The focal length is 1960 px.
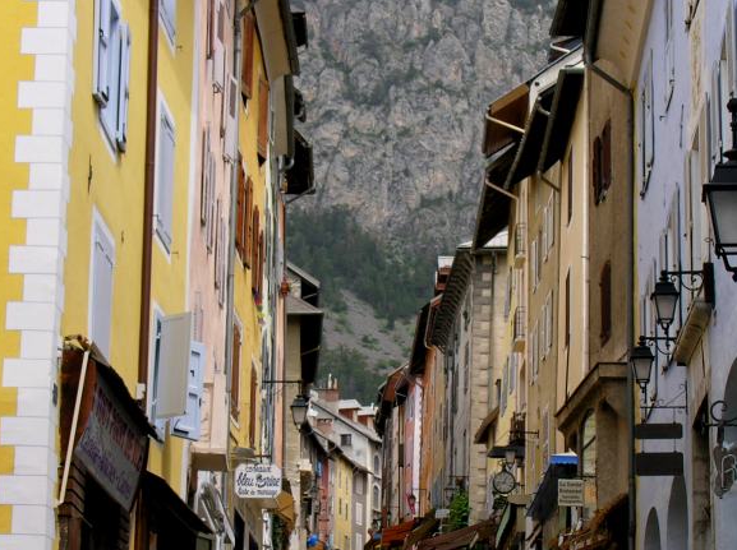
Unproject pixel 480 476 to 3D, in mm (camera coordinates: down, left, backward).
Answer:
(6584, -3668, -63864)

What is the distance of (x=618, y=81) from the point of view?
32.5m

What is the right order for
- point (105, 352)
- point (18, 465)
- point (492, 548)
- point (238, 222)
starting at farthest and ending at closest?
point (492, 548) → point (238, 222) → point (105, 352) → point (18, 465)

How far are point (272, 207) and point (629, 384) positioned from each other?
15.6 meters

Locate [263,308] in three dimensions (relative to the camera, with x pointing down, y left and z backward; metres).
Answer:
(0.69, 2.17, -40.79)

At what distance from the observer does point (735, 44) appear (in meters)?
20.5

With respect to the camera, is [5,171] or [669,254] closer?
[5,171]

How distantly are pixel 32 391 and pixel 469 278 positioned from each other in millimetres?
52929

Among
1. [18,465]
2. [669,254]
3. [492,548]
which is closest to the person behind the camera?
[18,465]

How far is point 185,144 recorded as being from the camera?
25.9 m

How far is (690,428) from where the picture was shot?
23.7 metres

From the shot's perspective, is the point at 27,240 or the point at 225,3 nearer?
the point at 27,240

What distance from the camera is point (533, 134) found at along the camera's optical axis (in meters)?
45.3

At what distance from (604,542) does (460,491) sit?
38641mm

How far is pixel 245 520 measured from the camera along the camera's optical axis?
3517 cm

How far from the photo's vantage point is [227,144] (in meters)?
31.1

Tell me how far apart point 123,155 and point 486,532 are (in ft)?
115

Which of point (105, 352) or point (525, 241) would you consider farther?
point (525, 241)

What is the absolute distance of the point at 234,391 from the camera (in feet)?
107

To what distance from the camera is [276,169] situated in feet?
147

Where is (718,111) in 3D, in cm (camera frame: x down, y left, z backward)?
(-180, -386, -2172)

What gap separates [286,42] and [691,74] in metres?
15.3

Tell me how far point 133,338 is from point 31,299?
194 inches
